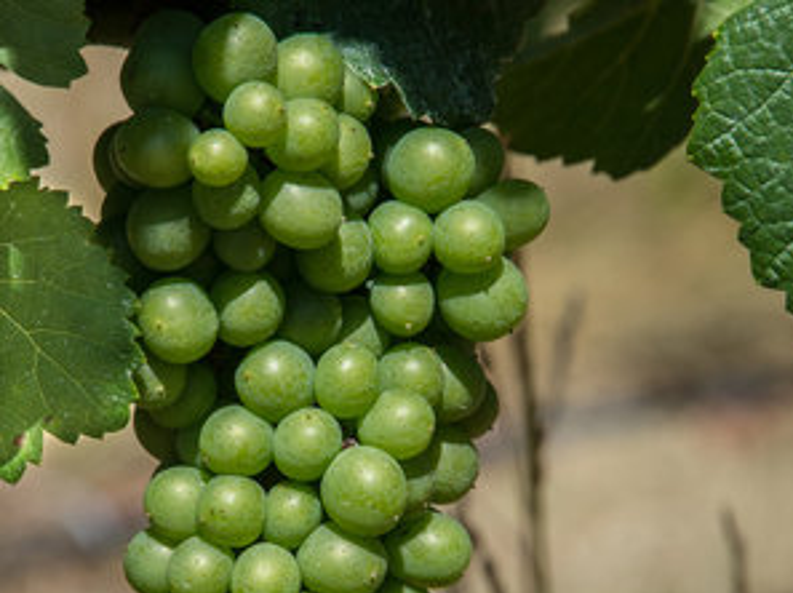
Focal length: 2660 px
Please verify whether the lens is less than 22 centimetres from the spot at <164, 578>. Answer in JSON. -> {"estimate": false}
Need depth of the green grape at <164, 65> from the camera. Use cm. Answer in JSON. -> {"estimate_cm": 37.0}
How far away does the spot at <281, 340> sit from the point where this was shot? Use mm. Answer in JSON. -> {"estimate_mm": 382}
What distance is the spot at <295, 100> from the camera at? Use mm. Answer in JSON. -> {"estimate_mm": 372}
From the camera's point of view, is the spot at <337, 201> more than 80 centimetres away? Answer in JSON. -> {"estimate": false}
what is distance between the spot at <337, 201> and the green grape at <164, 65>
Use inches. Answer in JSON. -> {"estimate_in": 1.2}
